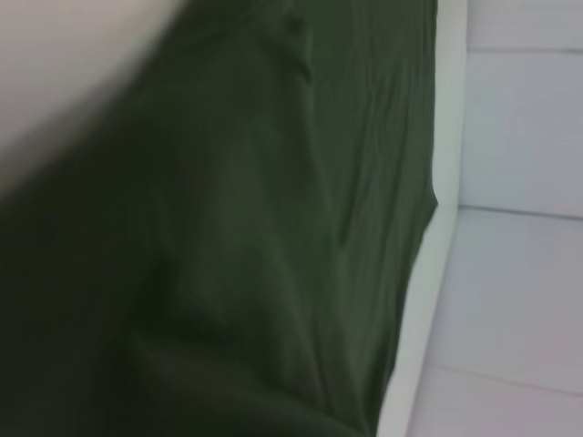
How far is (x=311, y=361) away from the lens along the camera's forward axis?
322 millimetres

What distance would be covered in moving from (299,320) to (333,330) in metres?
0.074

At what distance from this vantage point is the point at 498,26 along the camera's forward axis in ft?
2.883

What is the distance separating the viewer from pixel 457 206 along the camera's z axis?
115.6 cm

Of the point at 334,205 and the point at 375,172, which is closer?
the point at 334,205

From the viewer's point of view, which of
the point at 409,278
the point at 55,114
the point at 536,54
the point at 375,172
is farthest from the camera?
the point at 536,54

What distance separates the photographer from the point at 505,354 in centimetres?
93.4

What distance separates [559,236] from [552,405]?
1.137ft

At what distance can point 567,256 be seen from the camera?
40.78 inches

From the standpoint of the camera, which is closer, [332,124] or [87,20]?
[87,20]

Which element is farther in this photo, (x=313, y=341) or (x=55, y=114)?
(x=313, y=341)

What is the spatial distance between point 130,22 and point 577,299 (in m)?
1.009

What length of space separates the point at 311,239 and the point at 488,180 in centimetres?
90.9

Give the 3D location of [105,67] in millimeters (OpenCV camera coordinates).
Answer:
(-45, -39, 140)

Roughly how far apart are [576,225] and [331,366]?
2.925ft

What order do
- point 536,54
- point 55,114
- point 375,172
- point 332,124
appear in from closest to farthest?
point 55,114 < point 332,124 < point 375,172 < point 536,54

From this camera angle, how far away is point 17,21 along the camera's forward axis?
0.116m

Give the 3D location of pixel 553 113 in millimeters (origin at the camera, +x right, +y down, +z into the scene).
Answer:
(458, -186, 958)

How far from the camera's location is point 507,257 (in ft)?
3.482

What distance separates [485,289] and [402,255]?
0.508 meters

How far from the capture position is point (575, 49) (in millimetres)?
865

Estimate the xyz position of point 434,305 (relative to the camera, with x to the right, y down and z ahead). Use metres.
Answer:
(0.269, 0.151, 1.002)

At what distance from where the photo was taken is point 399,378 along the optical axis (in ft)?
2.289
